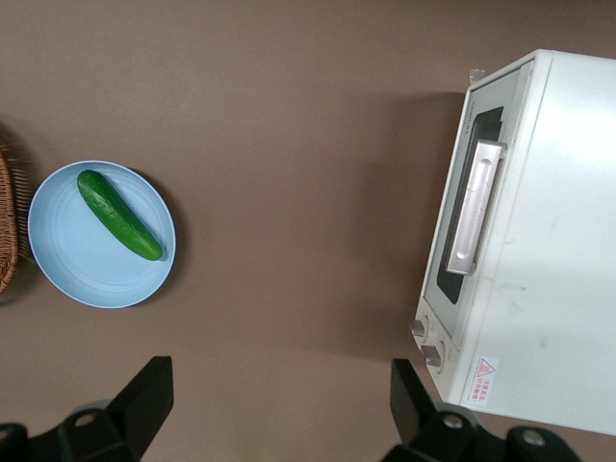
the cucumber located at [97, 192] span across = 4 cm
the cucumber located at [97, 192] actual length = 16 cm
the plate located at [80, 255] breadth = 23 cm
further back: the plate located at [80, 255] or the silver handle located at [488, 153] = the plate
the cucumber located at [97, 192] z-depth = 53 cm
